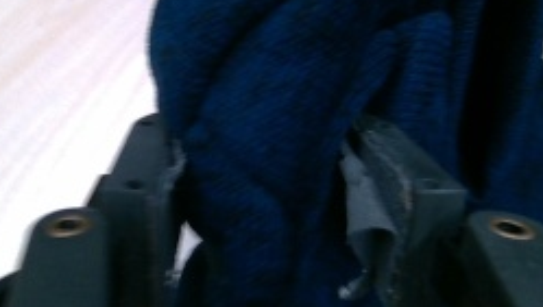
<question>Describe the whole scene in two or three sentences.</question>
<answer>A dark blue piece of fabric hangs in folds between two dark gripper fingers, filling much of the view. Each finger has a round brass-coloured fastener near the bottom of the picture. A pale, faintly streaked surface shows in the background on the left, and the image is somewhat blurry.</answer>
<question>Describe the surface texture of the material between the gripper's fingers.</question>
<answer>soft, fuzzy and ribbed-looking</answer>
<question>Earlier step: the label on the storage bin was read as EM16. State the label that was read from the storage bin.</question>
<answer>EM16</answer>
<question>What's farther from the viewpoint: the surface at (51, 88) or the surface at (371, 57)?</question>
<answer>surface at (51, 88)</answer>
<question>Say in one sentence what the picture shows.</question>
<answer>A close-up of a gripper with dark fingers around a bunched-up piece of dark blue fabric, with a pale surface behind it.</answer>
